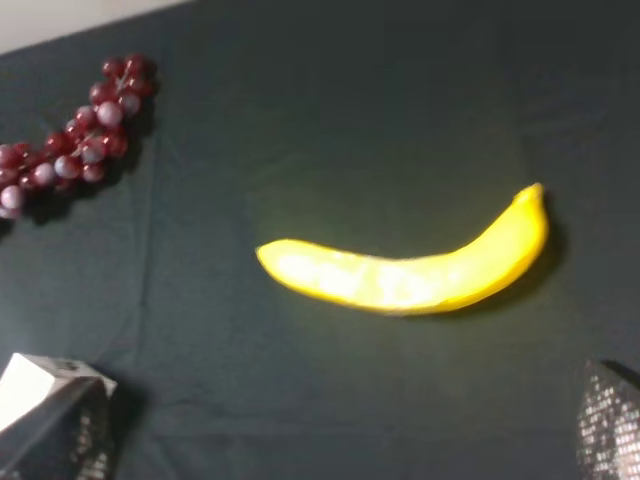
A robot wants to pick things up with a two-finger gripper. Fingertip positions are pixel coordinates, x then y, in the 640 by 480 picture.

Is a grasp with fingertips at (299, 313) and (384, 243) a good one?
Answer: Yes

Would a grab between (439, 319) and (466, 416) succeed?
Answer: No

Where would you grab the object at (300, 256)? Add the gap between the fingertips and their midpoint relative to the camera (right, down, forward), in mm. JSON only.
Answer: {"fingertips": [[399, 248], [417, 336]], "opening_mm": 59, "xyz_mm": [56, 33, 394]}

